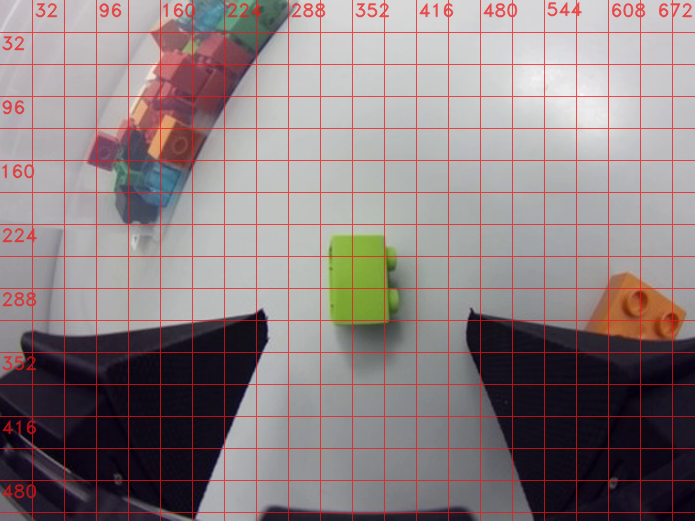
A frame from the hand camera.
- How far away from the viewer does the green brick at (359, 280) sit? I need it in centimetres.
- roughly 11.2 centimetres
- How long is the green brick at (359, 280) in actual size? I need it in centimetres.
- roughly 3.2 centimetres
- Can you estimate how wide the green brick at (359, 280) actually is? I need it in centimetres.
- roughly 2.1 centimetres
